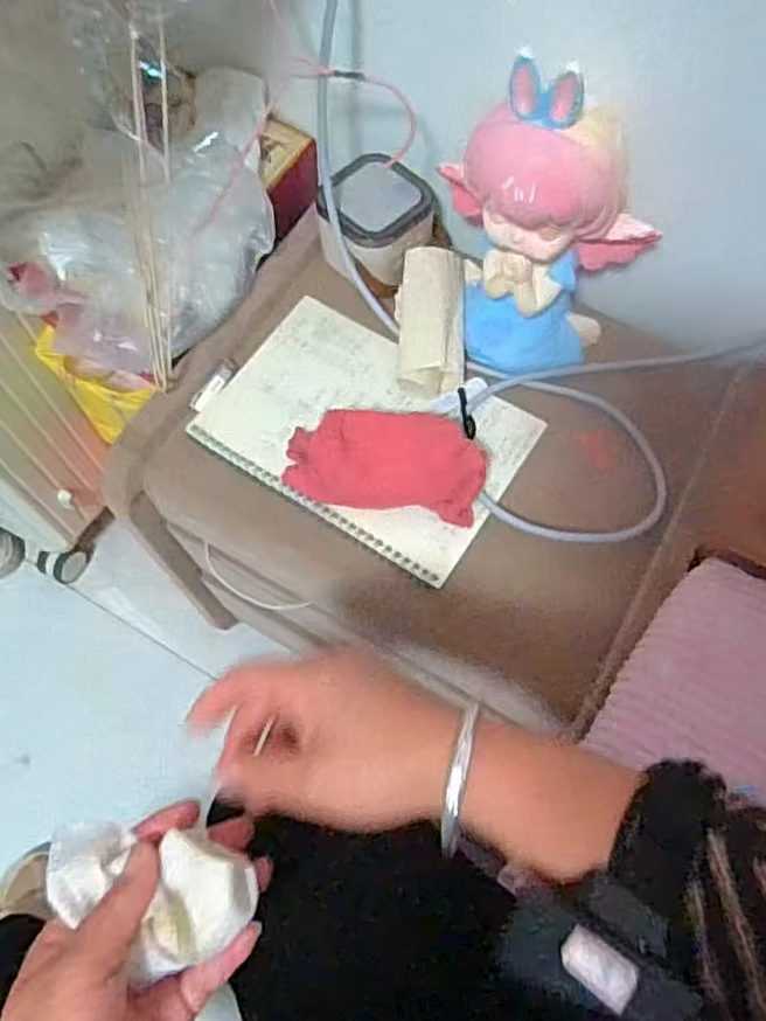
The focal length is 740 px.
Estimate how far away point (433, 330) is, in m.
0.598
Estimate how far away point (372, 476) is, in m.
0.543
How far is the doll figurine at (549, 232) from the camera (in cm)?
54.4
